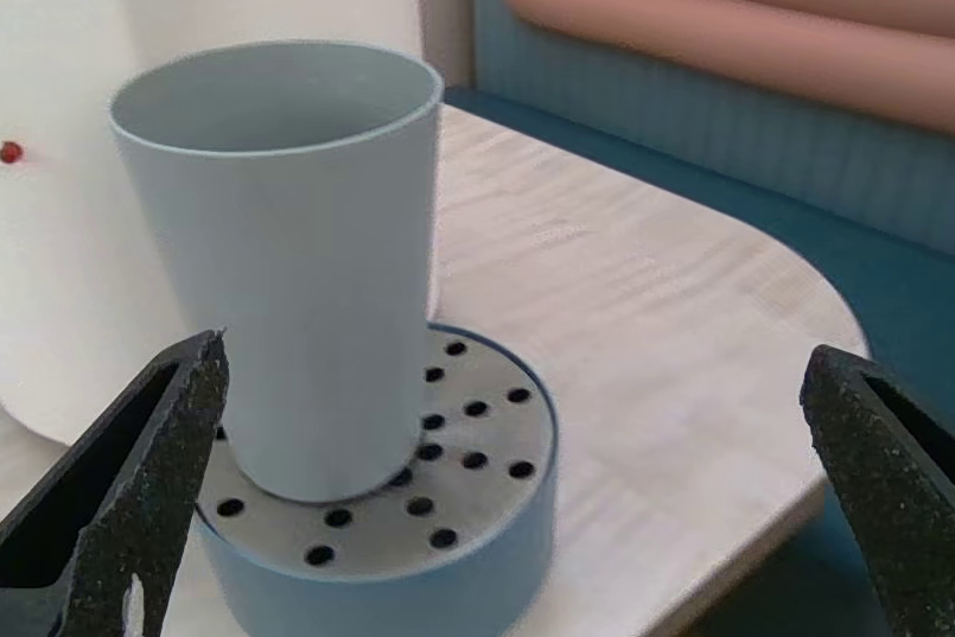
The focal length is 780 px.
In this image, is the grey-blue cup narrower than 9 cm? Answer: yes
Tell me how long the grey-blue cup is, end to end. Use centimeters. Answer: 12.3 cm
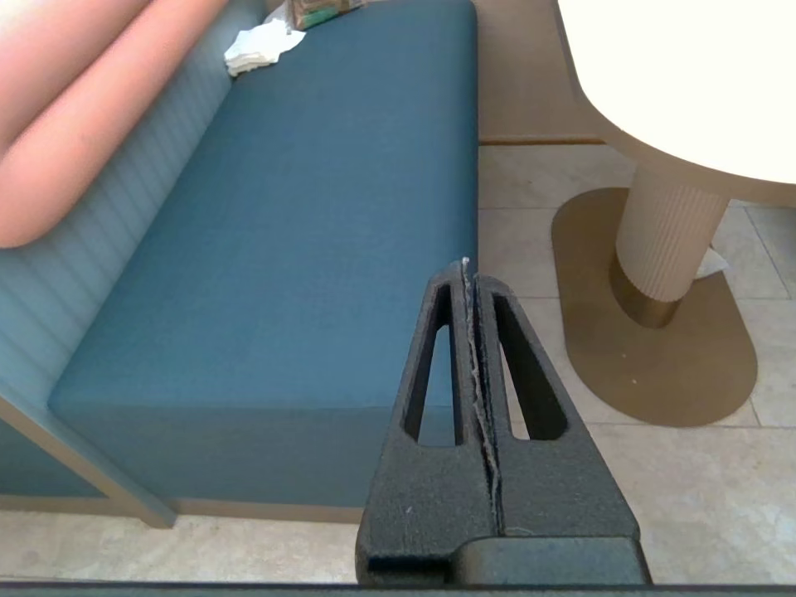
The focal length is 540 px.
In this image, is the table pedestal narrower than 60 cm? Answer: yes
